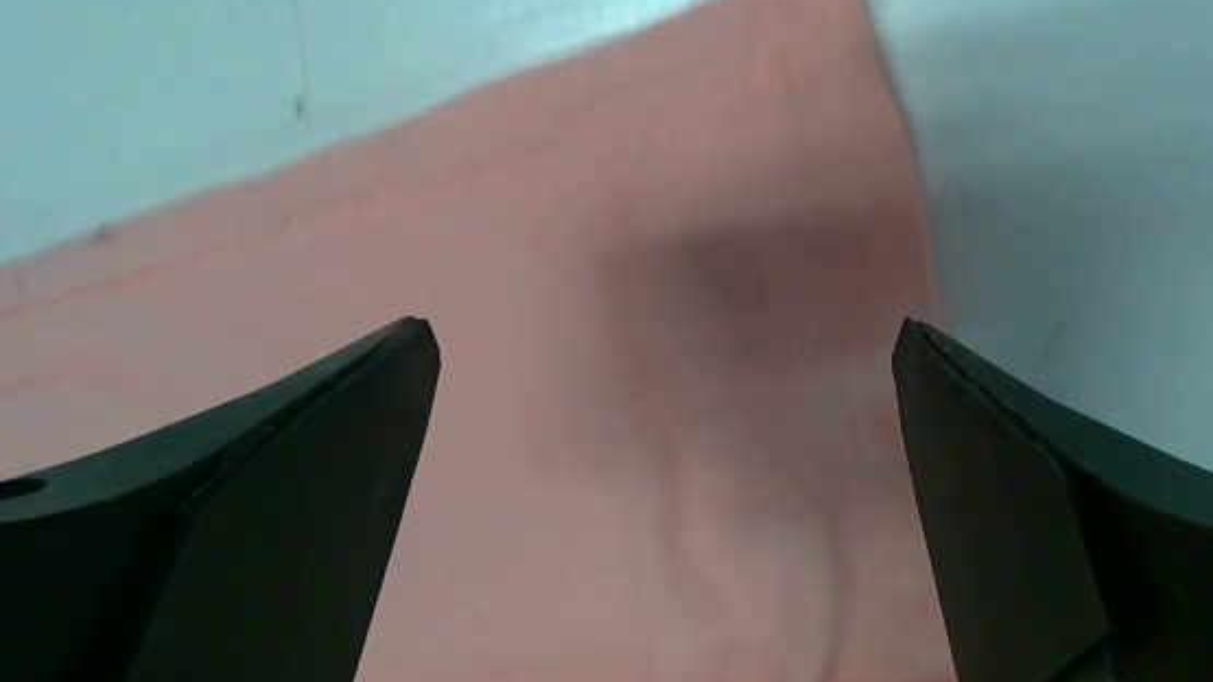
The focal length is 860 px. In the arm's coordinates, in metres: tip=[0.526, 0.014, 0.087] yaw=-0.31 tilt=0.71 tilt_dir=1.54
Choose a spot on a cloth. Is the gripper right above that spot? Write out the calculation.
Cloth: pixel (658, 239)
Going straight down, the gripper lands at: (740, 254)
Gap right in the image ≈ -0.022 m
Gap up in the image ≈ 0.002 m
Image right, in the arm's axes = (cos(yaw), sin(yaw)) = (cos(-0.31), sin(-0.31)) = (0.952, -0.305)
Image up, in the arm's axes = (-sin(yaw), cos(yaw)) = (0.305, 0.952)
Move = gap right × image right + gap up × image up = -0.022 × (0.952, -0.305) + 0.002 × (0.305, 0.952) = (-0.020, 0.009) m
New position = tip + move = (0.526, 0.014) + (-0.020, 0.009) = (0.506, 0.023) m
Distance to move = √((-0.020)² + 0.009²) = 0.022 m
Lined up (within 0.02 m)? 0.022 ≥ 0.02, so no
